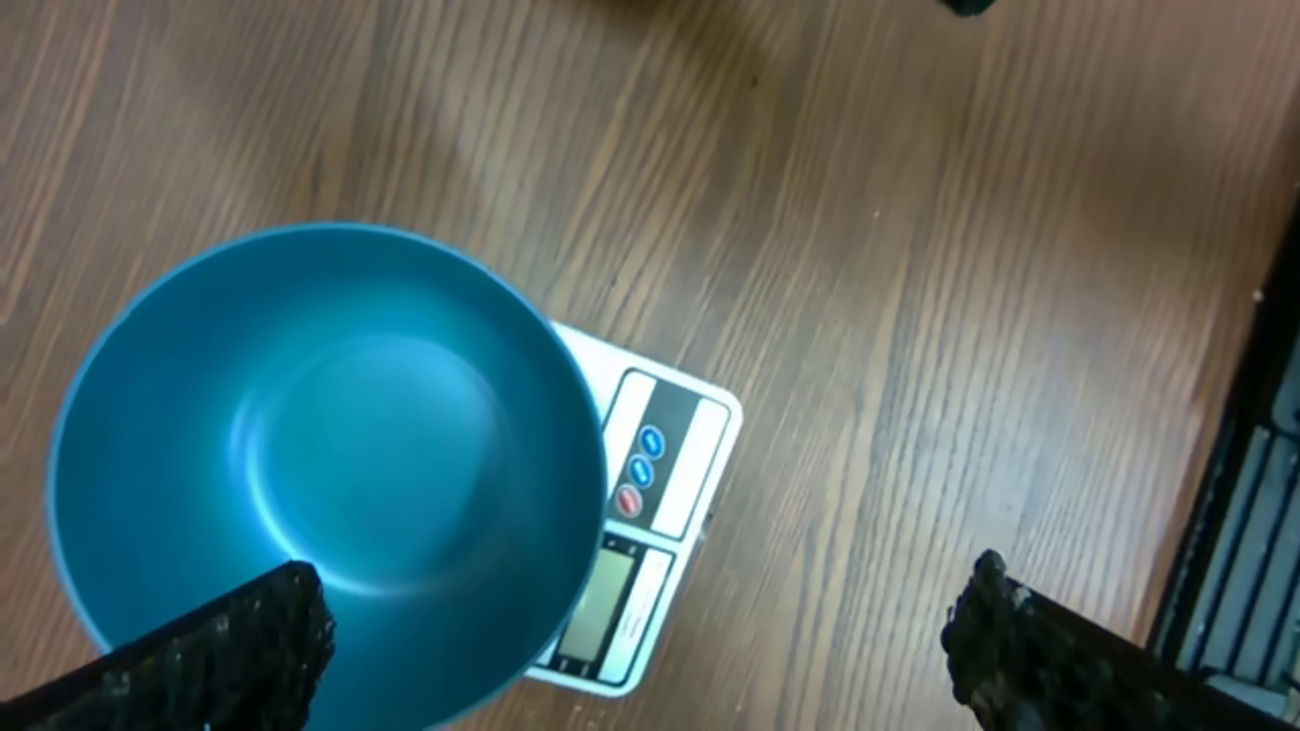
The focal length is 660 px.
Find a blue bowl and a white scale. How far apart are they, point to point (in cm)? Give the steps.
Blue bowl: pixel (328, 447), depth ~ 26.5 cm
White scale: pixel (661, 478), depth ~ 30.6 cm
Offset across the image ~ 13.6 cm
Depth offset = 30.6 - 26.5 = 4.1 cm
Distance = sqrt(offset across the image**2 + depth offset**2) = sqrt(13.6**2 + 4.1**2) = 14.2 cm
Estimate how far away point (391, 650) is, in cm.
24.7
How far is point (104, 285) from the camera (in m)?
0.289
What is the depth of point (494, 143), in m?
0.310
